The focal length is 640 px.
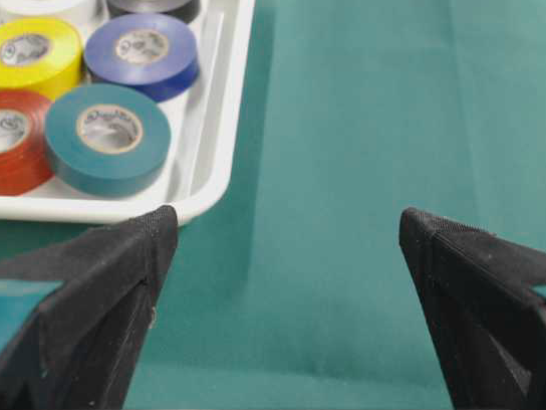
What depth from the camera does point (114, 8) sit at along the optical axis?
1.496 feet

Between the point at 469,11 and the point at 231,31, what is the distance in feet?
0.631

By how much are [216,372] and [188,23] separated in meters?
0.273

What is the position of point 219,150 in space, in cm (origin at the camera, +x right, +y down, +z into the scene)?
(-2.9, -2.9, 34.3)

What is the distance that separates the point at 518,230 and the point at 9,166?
0.291 meters

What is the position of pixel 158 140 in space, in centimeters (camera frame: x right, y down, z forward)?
(-6.7, -3.8, 37.2)

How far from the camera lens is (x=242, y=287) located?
33.5cm

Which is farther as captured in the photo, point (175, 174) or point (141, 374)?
point (175, 174)

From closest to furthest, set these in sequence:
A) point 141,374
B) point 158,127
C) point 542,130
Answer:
point 141,374 → point 158,127 → point 542,130

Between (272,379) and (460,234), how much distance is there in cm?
19.1

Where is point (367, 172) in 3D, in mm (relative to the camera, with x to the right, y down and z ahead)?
(57, -20, 388)

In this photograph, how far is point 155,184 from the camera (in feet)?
1.240

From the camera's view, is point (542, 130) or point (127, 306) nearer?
point (127, 306)

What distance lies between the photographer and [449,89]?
0.434 meters

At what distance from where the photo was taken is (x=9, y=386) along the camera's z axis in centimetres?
9.0

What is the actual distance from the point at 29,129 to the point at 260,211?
147mm

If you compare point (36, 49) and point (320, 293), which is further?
point (36, 49)

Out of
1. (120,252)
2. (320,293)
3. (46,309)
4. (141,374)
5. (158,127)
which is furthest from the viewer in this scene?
(158,127)

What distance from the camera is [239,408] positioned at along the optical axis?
0.295 metres

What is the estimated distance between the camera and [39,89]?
406 mm

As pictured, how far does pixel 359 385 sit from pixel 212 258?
10.2 centimetres

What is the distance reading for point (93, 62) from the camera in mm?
414

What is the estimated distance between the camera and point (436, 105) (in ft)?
1.396
